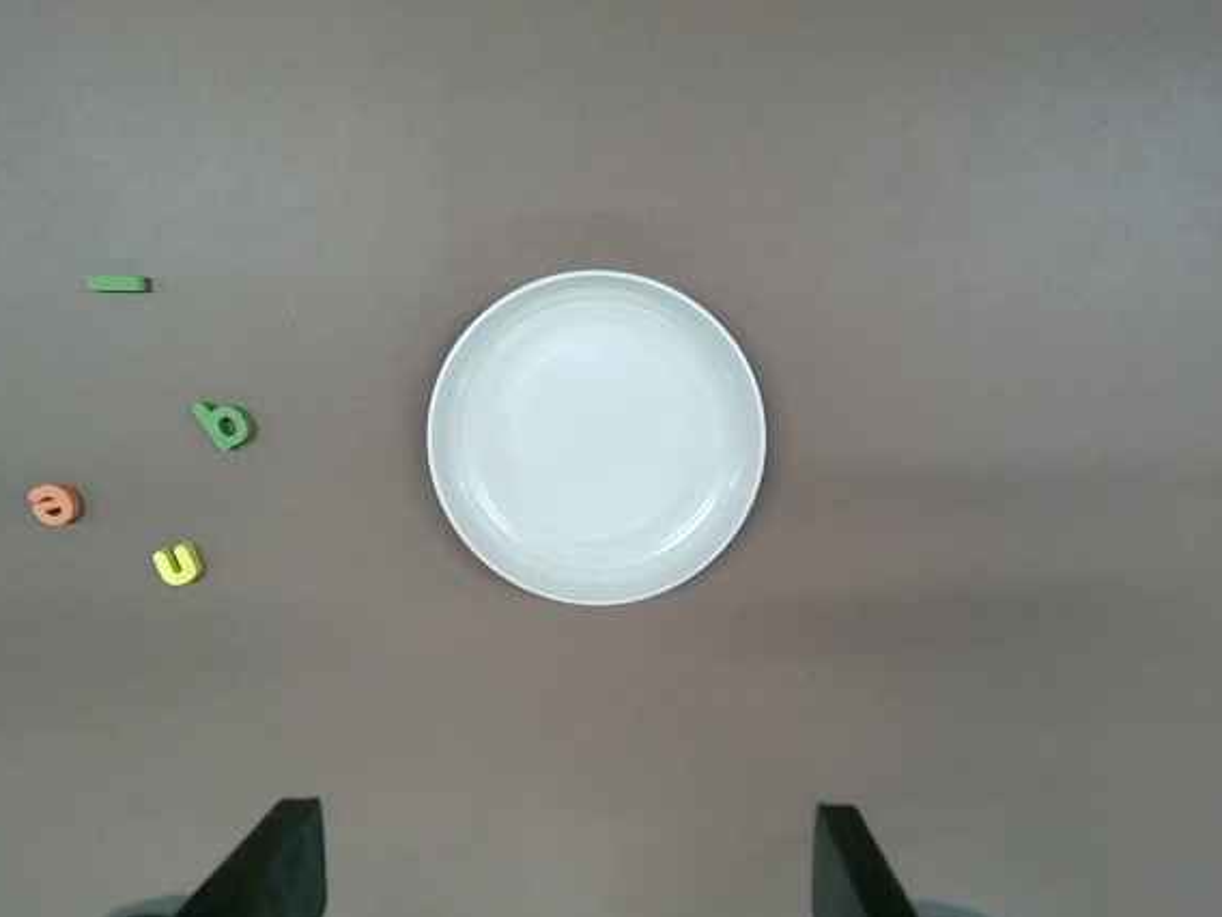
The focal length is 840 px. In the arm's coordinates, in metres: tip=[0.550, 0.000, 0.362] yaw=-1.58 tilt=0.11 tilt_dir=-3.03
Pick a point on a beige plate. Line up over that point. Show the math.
Beige plate: pixel (594, 435)
Spot straight below the gripper: (599, 484)
Offset right in the image ≈ -0.002 m
Offset up in the image ≈ 0.029 m
Image right, in the arm's axes = (cos(yaw), sin(yaw)) = (cos(-1.58), sin(-1.58)) = (-0.009, -1.000)
Image up, in the arm's axes = (-sin(yaw), cos(yaw)) = (1.000, -0.009)
Move = offset right * image right + offset up * image up = -0.002 * (-0.009, -1.000) + 0.029 * (1.000, -0.009) = (0.029, 0.002) m
New position = tip + move = (0.550, 0.000) + (0.029, 0.002) = (0.579, 0.002) m
Distance to move = sqrt(0.029^2 + 0.002^2) = 0.029 m
Lined up to begin with (within 0.02 m)? 0.029 >= 0.02, so no
